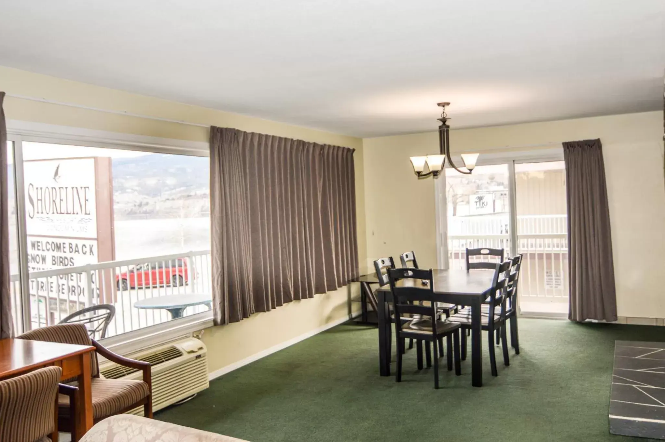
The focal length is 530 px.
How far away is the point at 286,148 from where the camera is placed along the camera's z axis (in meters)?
5.52

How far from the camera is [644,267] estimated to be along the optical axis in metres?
5.79

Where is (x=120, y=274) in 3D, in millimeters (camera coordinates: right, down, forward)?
(-1897, 481, 4734)

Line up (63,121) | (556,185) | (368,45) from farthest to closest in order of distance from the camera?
(556,185), (63,121), (368,45)

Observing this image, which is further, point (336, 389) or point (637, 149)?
point (637, 149)

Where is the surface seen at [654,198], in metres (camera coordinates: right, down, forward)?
(3.48, -0.24, 5.72)

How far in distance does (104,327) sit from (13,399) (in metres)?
1.92

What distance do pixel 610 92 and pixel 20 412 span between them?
15.6ft

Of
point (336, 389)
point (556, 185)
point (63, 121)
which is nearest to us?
point (63, 121)

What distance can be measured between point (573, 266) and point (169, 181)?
4.47m

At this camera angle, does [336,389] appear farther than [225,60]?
Yes

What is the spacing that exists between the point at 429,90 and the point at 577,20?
157 centimetres

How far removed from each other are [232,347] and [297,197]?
172 cm

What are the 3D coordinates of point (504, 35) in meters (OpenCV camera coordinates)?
(0.92, -0.99, 2.82)

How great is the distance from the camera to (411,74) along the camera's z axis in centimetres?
362

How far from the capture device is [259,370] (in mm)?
4735

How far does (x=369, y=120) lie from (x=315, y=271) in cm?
177

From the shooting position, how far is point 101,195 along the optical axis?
14.7 ft

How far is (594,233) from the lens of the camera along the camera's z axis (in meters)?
5.87

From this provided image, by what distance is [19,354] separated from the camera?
258 centimetres

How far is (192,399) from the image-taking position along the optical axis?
4020 millimetres

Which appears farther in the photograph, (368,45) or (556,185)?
(556,185)

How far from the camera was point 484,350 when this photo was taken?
5098 millimetres
